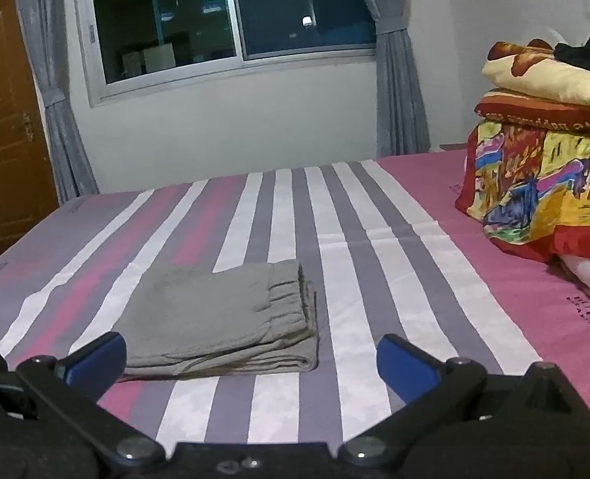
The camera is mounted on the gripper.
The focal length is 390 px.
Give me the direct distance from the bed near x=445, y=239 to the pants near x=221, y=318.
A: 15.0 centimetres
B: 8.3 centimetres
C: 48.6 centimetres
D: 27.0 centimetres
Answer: C
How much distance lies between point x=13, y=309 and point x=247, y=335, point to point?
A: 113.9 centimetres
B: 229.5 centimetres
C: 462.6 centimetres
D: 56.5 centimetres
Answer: D
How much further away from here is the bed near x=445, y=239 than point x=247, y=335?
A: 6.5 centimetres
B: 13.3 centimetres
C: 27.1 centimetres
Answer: C
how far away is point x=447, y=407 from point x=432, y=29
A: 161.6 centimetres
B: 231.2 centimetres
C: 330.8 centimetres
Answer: B
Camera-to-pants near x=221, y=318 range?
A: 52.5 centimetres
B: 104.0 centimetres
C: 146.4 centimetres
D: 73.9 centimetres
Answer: A
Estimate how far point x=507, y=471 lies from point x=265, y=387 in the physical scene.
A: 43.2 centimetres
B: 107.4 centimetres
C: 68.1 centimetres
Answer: A
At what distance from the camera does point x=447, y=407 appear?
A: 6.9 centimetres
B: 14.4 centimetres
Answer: A
